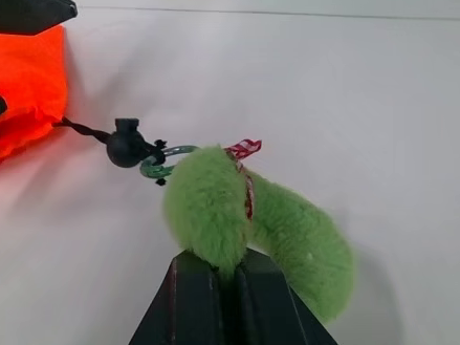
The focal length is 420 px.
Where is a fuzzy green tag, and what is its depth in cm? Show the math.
Position in the image: (269, 230)
Opposite edges: (168, 179), (352, 288)
Size in pixels = sqrt((352 - 168)^2 + (288 - 179)^2) = 214 px
Actual size ≈ 5.7 cm
Depth = focal length * actual size / size in pixels = 420 * 5.7 / 214 = 11.2 cm
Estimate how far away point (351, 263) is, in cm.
11.1
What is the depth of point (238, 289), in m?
0.076
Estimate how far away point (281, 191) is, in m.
0.110
